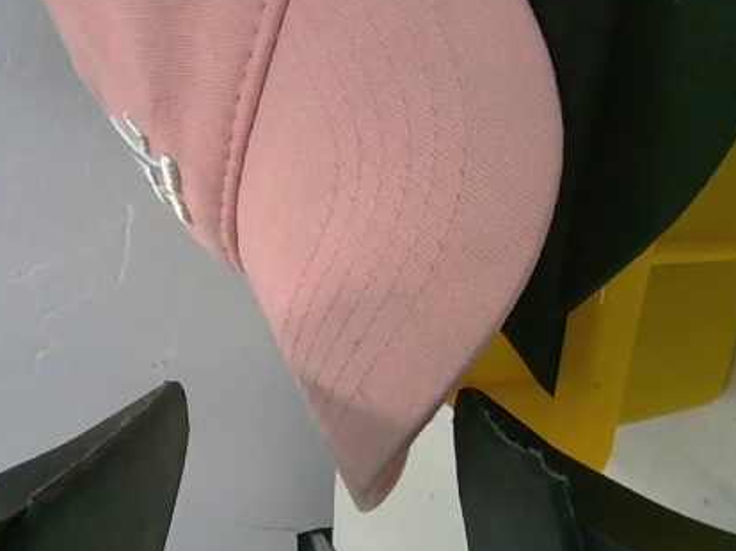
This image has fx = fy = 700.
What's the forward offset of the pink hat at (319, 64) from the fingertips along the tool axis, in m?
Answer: Close to 0.042 meters.
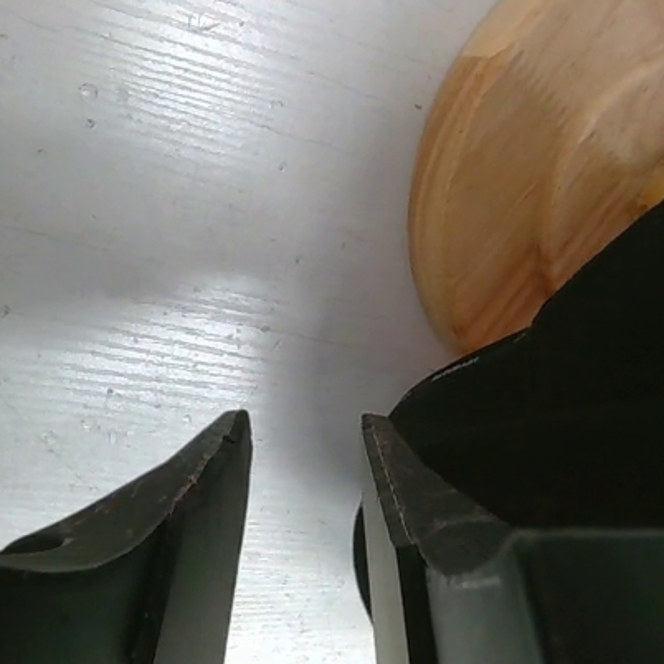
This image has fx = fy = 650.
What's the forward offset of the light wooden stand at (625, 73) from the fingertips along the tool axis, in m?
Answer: Close to 0.092 meters.
